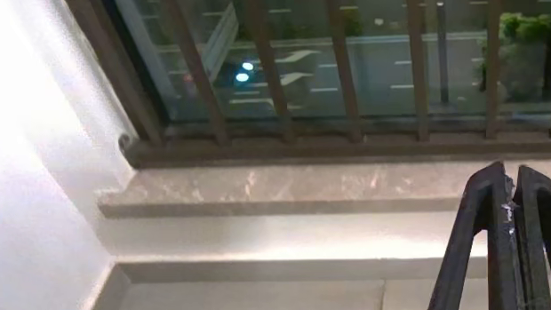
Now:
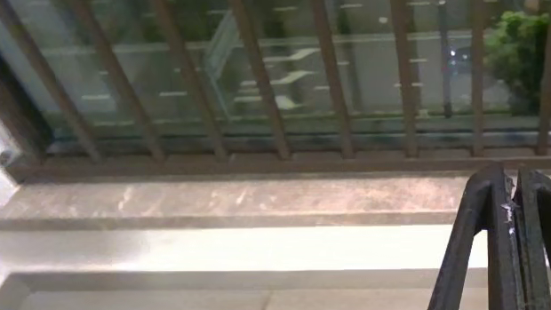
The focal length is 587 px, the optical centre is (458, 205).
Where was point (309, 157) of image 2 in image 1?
[448, 138]
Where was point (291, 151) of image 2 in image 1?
[429, 132]
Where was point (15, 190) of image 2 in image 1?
[133, 175]
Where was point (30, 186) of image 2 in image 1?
[146, 170]
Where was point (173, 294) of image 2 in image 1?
[285, 285]
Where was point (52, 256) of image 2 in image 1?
[163, 245]
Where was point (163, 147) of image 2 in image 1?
[293, 128]
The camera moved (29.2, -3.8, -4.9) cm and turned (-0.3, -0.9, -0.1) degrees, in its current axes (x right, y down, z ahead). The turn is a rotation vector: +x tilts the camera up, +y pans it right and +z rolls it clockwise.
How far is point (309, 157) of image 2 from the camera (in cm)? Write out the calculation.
In image 1: (448, 138)
Lens distortion: small
Without the rotation = (448, 138) rotated by (0.3, 0.9, 0.1) degrees = (457, 135)
Parallax in x = 457 − 309 = 148 px
Pixels from centre = 457 − 458 = -1 px
Depth = (focal length × move right − pixels from centre × move ahead) ÷ parallax = (587 × 29.2 − (-1) × (-4.9)) ÷ 148 = (17140.4 − 4.9) ÷ 148 = 17135.5 ÷ 148 = 115.8 cm
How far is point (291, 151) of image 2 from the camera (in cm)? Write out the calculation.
In image 1: (429, 132)
Lens distortion: small
Without the rotation = (429, 132) rotated by (0.3, 0.9, 0.1) degrees = (438, 129)
Parallax in x = 438 − 291 = 147 px
Pixels from centre = 438 − 458 = -20 px
Depth = (focal length × move right − pixels from centre × move ahead) ÷ parallax = (587 × 29.2 − (-20) × (-4.9)) ÷ 147 = (17140.4 − 98) ÷ 147 = 17042.4 ÷ 147 = 115.9 cm
